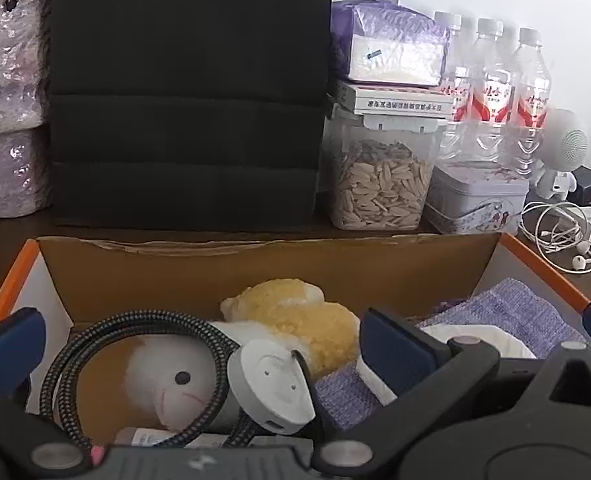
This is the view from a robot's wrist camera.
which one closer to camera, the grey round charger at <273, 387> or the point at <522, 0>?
The grey round charger at <273, 387>.
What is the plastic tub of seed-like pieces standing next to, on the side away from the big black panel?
It is next to a metallic-looking tin with a pattern on it.
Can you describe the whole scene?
An open box with orange edges sits in front, holding a white and yellow plush toy, a coiled braided cable with a round pale piece, and greyish-purple cloth. Behind it are a large black panel, a clear tub of seed-like pieces with packages on top, and clear bottles with red and white labels. Parts of the gripper show along the bottom and sides.
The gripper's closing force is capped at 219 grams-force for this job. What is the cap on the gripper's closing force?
The closing force is capped at 219 grams-force.
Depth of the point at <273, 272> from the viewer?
12.4 inches.
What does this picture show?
It shows an open box holding a plush toy, a coiled dark cable and some cloth, with bottles, a tub and other items behind it.
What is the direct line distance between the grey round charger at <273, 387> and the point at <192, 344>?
2.1 inches.
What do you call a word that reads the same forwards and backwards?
It is called a palindrome.
